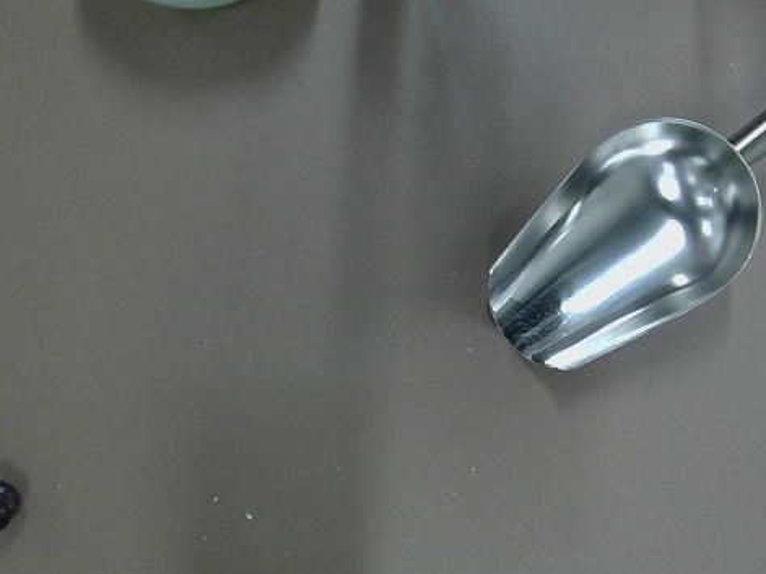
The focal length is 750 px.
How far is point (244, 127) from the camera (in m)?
0.419
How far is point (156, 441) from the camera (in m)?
0.392
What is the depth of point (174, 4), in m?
0.399
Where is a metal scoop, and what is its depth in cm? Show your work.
Location: (648, 230)
Edges: (654, 120), (739, 268)
Size in the image = √((739 - 654)² + (268 - 120)²) = 171 px
True size ≈ 8.7 cm
Distance from the camera = focal length · true size / size in the image = 750 · 8.7 / 171 = 38.2 cm
